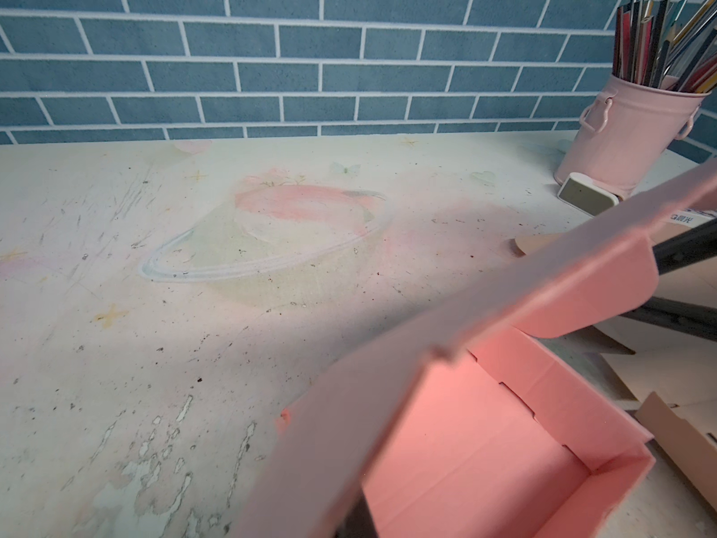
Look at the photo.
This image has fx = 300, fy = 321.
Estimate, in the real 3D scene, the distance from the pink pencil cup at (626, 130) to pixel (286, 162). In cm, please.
Roughly 41.4 cm in a straight line.
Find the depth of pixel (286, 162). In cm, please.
Close to 43.8 cm.
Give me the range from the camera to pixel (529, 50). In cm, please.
It's 56.0 cm away.
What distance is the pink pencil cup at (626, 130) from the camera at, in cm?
38.9 cm from the camera.
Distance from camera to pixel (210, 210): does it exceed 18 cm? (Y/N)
Y
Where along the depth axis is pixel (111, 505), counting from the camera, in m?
Roughly 0.140 m from the viewpoint.
